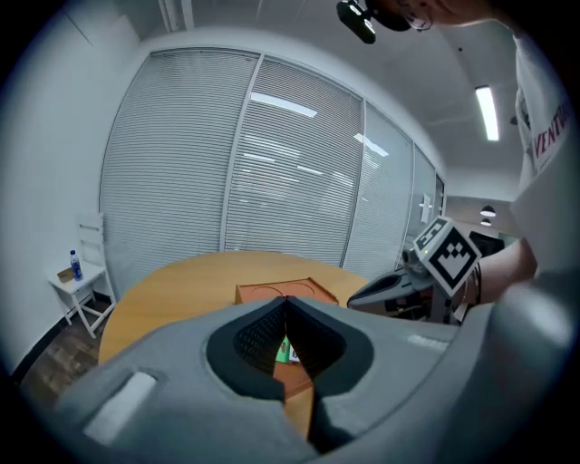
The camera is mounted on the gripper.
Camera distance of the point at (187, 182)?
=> 29.8in
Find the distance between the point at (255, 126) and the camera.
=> 32.3in
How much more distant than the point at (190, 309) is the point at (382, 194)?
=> 41.1in
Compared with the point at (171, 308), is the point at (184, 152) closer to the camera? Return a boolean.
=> false
